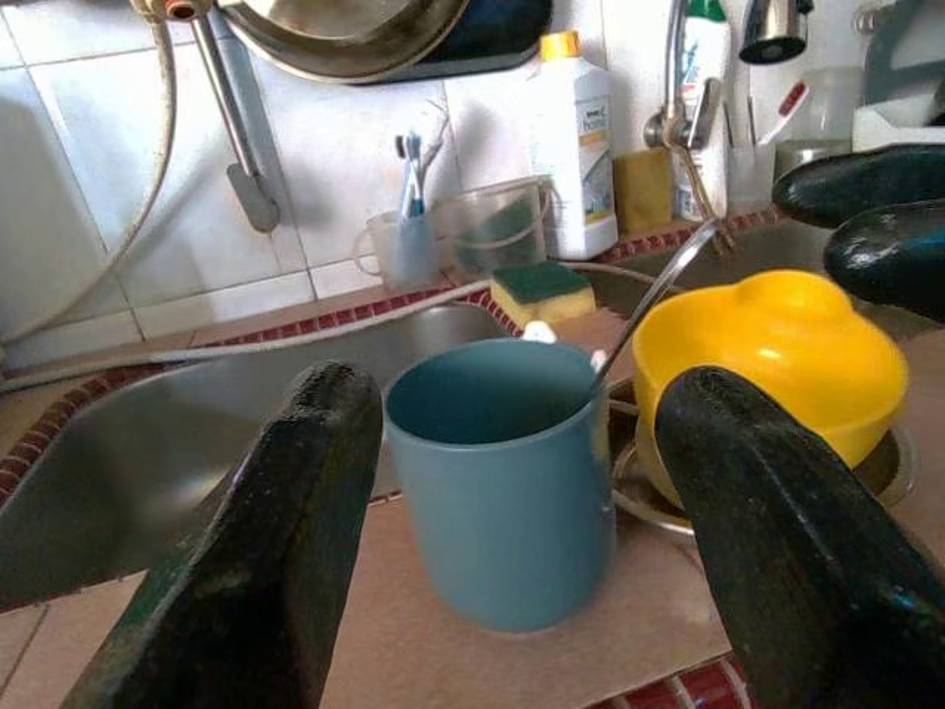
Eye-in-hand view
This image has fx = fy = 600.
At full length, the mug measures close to 12 cm.
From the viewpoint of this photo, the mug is 19 cm away.
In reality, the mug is 7 cm wide.
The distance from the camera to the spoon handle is 19 cm.
